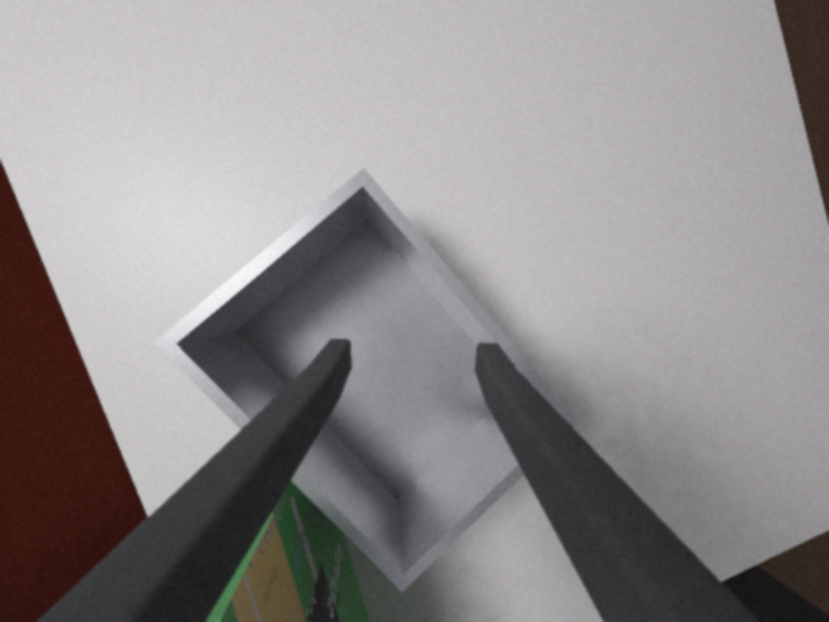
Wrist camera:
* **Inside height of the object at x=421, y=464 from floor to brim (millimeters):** 64
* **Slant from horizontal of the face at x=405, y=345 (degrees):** 0
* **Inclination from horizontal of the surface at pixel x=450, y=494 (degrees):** 90
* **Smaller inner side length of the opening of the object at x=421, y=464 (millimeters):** 120
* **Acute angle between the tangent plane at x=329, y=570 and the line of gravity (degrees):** 0
